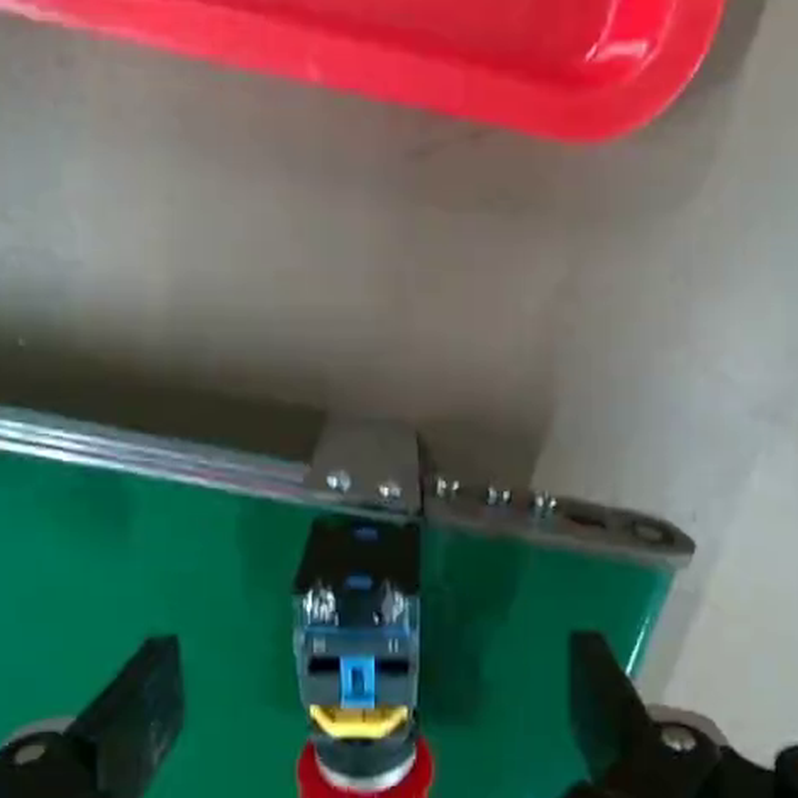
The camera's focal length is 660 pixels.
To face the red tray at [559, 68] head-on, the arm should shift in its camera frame up.
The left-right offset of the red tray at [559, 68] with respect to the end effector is 0.053m to the right.
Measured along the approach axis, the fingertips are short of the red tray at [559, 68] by 0.067m.
